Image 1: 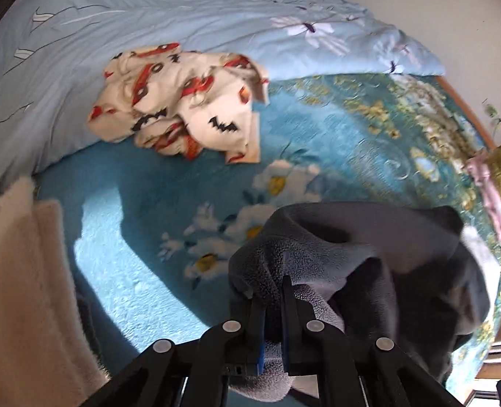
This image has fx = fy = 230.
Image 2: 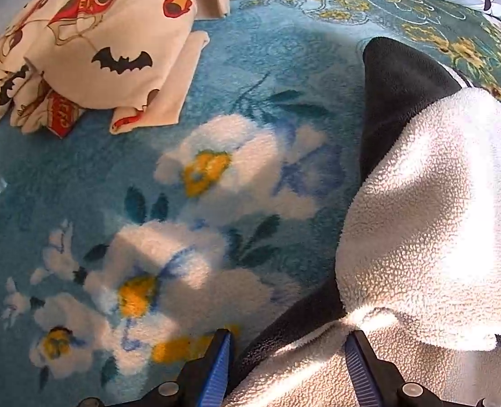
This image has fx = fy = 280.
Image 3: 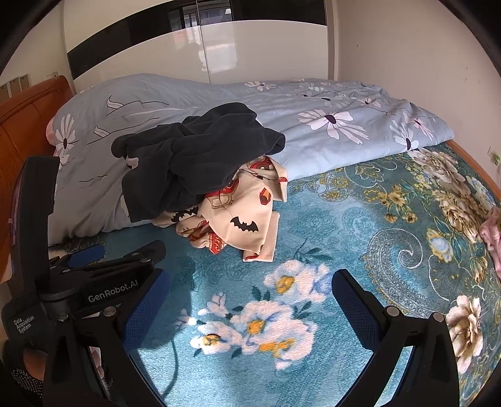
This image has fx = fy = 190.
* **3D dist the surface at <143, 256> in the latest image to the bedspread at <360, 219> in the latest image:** 34.1 cm.
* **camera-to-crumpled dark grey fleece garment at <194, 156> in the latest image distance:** 30.3 cm.
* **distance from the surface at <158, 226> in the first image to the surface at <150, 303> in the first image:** 10.0 cm.
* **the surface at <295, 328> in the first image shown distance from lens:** 7.3 cm.
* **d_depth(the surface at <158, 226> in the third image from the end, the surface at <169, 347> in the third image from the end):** 21.7 cm.
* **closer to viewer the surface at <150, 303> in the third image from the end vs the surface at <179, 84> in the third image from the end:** The surface at <150, 303> in the third image from the end.
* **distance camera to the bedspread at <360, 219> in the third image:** 31.5 cm.
